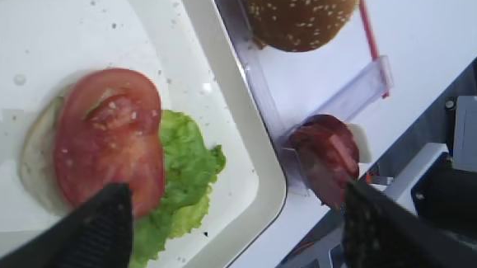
1. Looking through the wrist camera, do I go up or down to face the tray near (98, 4) head-on?
up
2. What lateral offset separates the tray near (98, 4) from the gripper's fingertips?
3.3 inches to the left
3. Along the gripper's pointing direction, would the tray near (98, 4) lie beyond a 3 inches advance? Return a boolean.
true
4. Looking down the gripper's axis, how far ahead of the tips is the red tomato slice near (107, 142)?
approx. 4.3 inches
